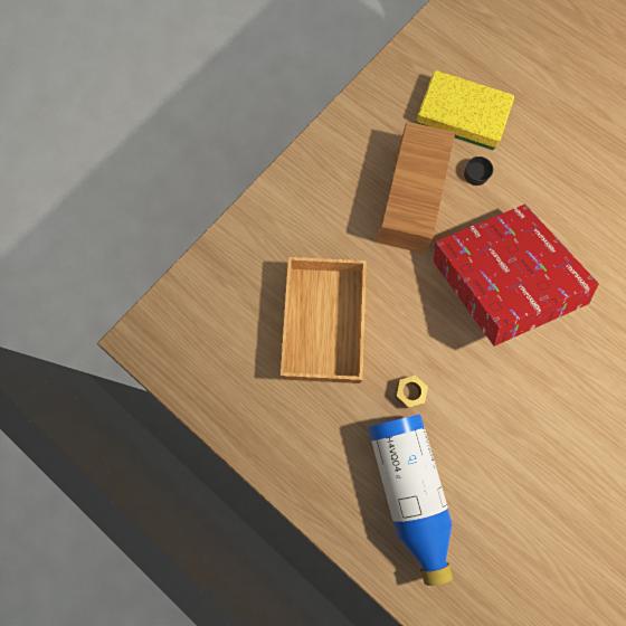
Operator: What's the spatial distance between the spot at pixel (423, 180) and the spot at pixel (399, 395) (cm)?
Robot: 24.9
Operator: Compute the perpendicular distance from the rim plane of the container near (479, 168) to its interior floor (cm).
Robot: 1.2
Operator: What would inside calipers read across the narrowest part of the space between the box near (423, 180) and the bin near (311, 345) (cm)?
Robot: 4.0
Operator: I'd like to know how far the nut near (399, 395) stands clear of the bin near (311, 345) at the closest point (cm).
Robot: 4.2
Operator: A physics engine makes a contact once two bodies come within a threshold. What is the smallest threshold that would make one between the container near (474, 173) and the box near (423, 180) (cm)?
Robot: 2.6
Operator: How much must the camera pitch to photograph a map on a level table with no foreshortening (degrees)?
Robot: 13
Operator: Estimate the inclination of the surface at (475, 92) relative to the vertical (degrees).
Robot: 90
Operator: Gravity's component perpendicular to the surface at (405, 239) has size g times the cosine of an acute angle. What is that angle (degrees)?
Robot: 90
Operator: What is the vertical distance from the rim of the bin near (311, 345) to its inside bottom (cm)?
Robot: 3.4
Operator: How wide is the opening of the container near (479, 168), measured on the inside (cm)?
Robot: 3.2
